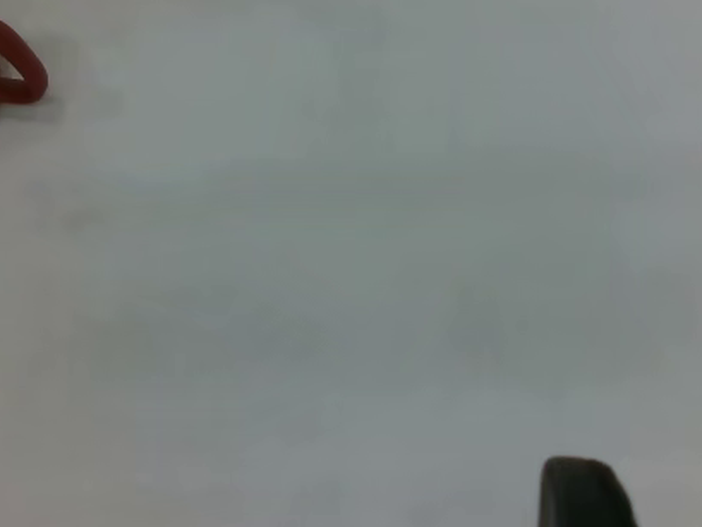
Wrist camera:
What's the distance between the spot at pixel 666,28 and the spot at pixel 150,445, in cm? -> About 36.3 cm.
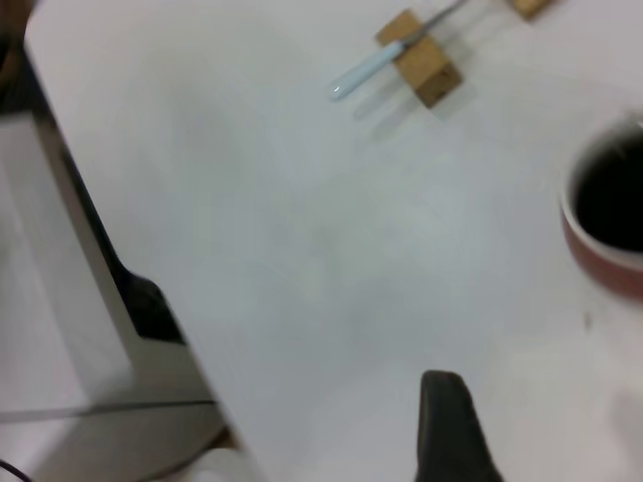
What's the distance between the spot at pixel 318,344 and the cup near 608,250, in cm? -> About 21.7 cm.
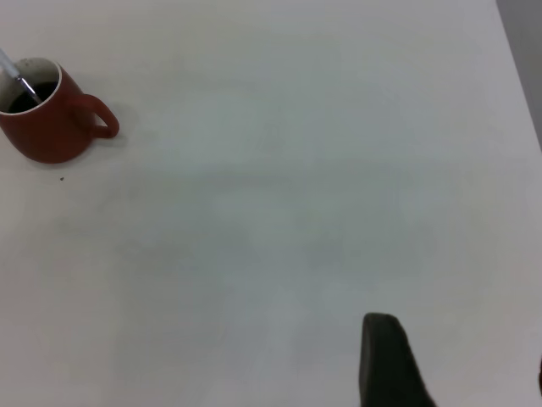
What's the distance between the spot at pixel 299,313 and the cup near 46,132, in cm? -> About 32.1 cm.
